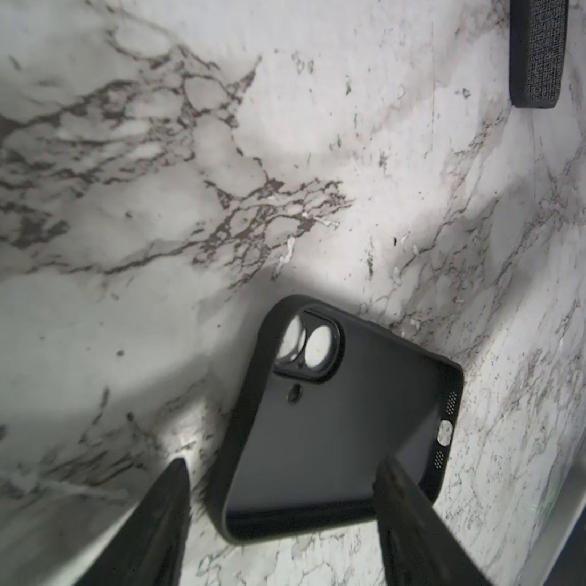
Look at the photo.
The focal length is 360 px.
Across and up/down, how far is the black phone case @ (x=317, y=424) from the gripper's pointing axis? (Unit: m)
The gripper should go 0.016 metres right and 0.021 metres down.
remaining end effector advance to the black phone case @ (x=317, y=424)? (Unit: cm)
3.7 centimetres in the pointing direction.
